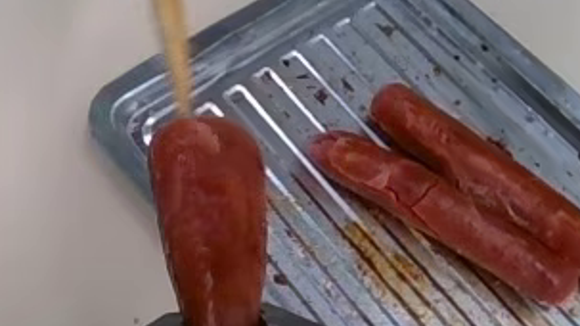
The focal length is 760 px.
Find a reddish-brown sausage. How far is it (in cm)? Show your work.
Position in the image: (205, 163)
Opposite edges: (167, 260), (265, 248)
Apparent span = sqrt((265 - 167)**2 + (260 - 248)**2) = 99 px
Physical span ~ 1.2 cm
Distance from the camera = focal length * physical span / apparent span = 760 * 1.2 / 99 = 9.2 cm
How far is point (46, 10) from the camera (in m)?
0.28
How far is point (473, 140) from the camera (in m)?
0.23
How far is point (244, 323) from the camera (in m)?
0.09
